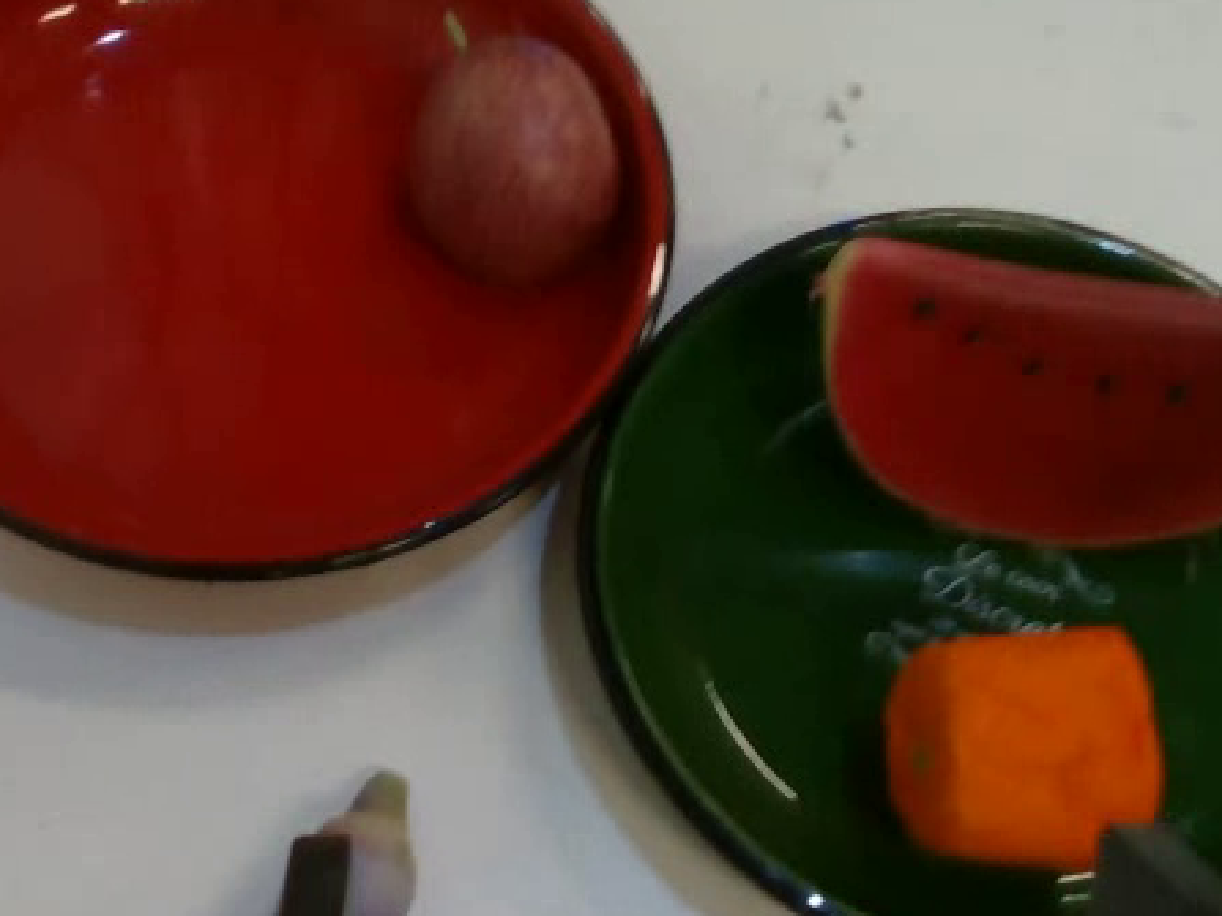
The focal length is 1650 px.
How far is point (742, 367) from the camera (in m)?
0.475
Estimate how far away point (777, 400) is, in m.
0.480
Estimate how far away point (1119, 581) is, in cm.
46.3
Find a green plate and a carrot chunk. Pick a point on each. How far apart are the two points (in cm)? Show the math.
Green plate: pixel (758, 591), depth ≈ 45.9 cm
Carrot chunk: pixel (1021, 736), depth ≈ 38.7 cm
Gap across the image ≈ 5.6 cm
Depth gap = 45.9 − 38.7 = 7.2 cm
Distance = √(gap across the image² + depth gap²) = √(5.6² + 7.2²) = 9.1 cm
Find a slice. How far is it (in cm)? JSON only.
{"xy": [1026, 403], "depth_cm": 42.9}
